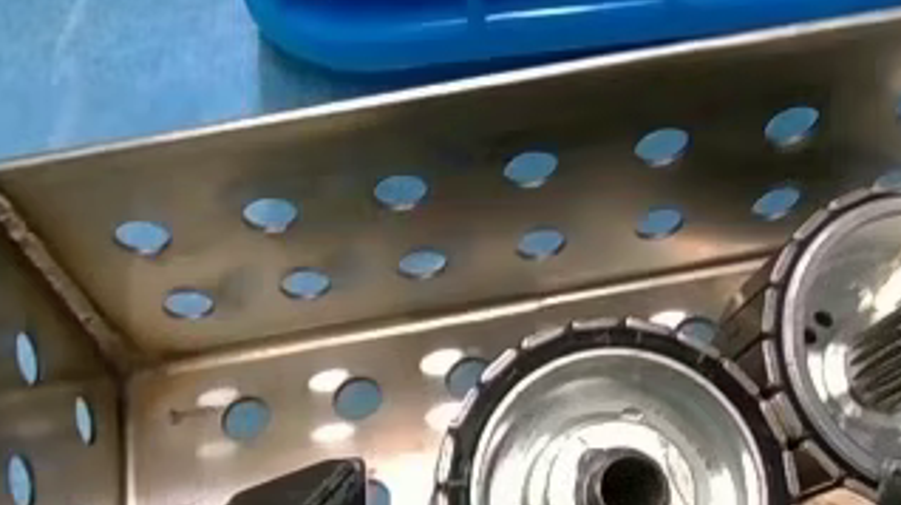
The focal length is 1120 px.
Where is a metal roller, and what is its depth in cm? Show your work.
Location: (610, 503)
Opposite edges: (434, 502), (791, 502)
Span in the image = 791 - 434 = 357 px
Real span ≈ 3.5 cm
Distance from the camera = focal length * real span / span in the image = 1120 * 3.5 / 357 = 11.0 cm
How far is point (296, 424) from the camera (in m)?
0.140
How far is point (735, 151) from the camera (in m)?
0.127
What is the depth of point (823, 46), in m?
0.116
